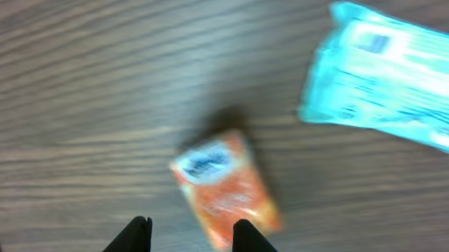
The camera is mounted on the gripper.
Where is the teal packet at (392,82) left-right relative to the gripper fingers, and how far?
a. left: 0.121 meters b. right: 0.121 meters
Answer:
b
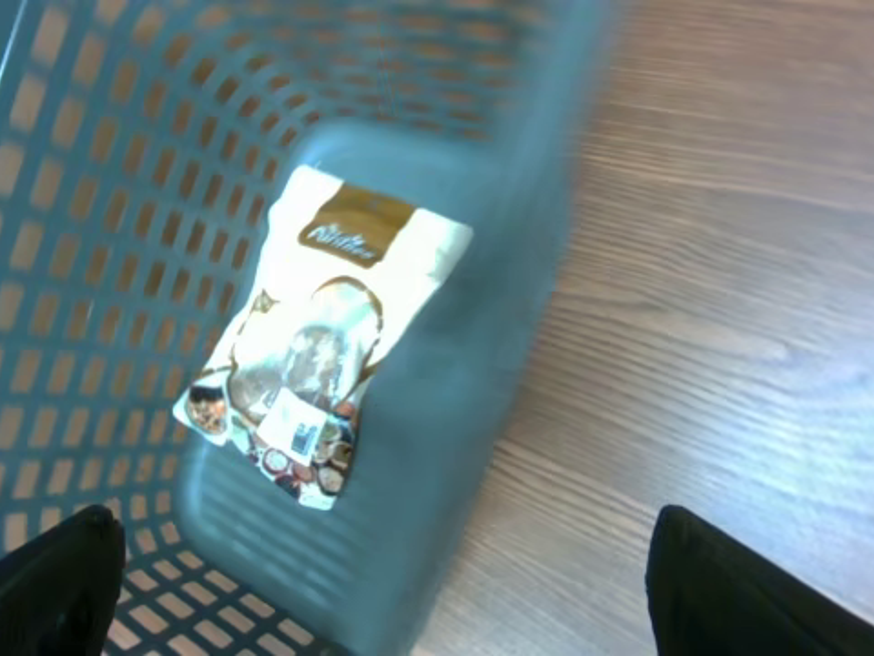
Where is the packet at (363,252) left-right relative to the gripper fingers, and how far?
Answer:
left: 0.012 meters
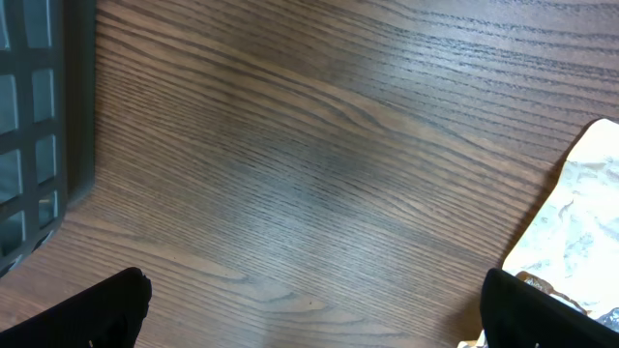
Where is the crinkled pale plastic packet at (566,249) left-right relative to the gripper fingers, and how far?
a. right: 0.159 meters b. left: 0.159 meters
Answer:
a
